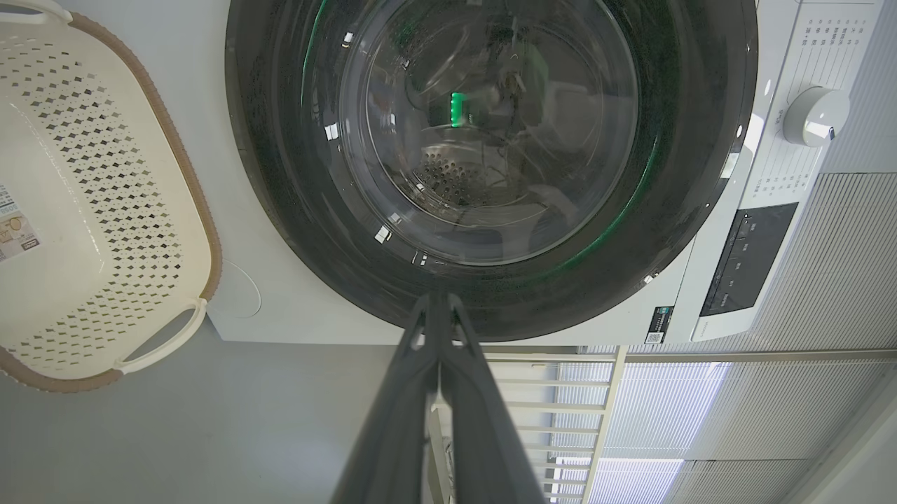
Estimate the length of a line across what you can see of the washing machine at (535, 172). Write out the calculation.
Real span: about 61.8 cm
Endpoints: (206, 172), (816, 172)
Span in pixels = 816 - 206 = 610 px
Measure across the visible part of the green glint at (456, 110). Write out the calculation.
Real span: about 3.3 cm
Endpoints: (455, 127), (459, 92)
Span in pixels = sqrt((459 - 455)^2 + (127 - 92)^2) = 35 px
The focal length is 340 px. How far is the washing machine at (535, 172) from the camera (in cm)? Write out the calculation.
Depth = focal length * real span / span in pixels = 340 * 61.8 / 610 = 34.4 cm
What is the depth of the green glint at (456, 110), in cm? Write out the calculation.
Depth = focal length * real span / span in pixels = 340 * 3.3 / 35 = 32.1 cm
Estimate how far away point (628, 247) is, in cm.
32.8
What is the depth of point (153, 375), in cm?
43.1
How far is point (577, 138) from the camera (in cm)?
33.1
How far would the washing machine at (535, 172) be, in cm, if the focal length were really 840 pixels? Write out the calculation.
Depth = focal length * real span / span in pixels = 840 * 61.8 / 610 = 85.1 cm
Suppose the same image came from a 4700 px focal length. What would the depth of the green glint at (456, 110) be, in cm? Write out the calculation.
Depth = focal length * real span / span in pixels = 4700 * 3.3 / 35 = 443.1 cm
